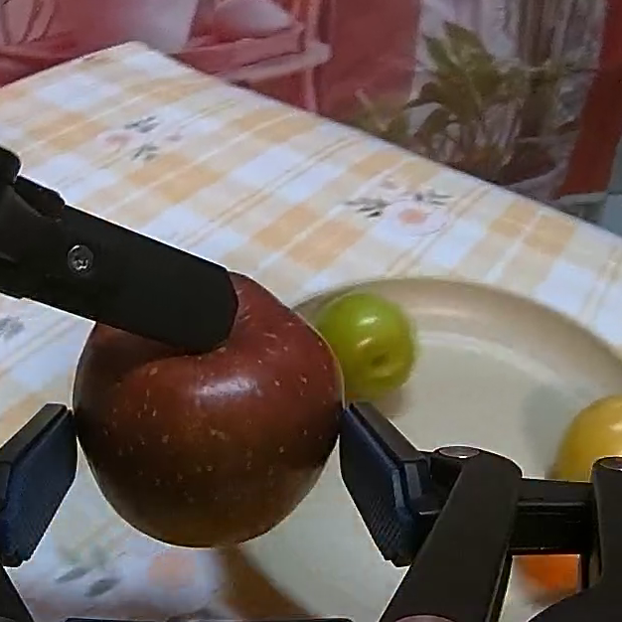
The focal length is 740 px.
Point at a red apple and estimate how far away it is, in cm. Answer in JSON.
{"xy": [206, 448], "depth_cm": 12.4}
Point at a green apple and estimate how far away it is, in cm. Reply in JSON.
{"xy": [367, 331], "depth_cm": 29.5}
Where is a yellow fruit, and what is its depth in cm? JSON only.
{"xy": [615, 425], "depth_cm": 24.4}
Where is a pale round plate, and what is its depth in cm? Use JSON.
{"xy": [504, 372], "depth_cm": 32.2}
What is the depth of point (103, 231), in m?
0.127
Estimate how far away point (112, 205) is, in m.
0.454
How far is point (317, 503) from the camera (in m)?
0.273
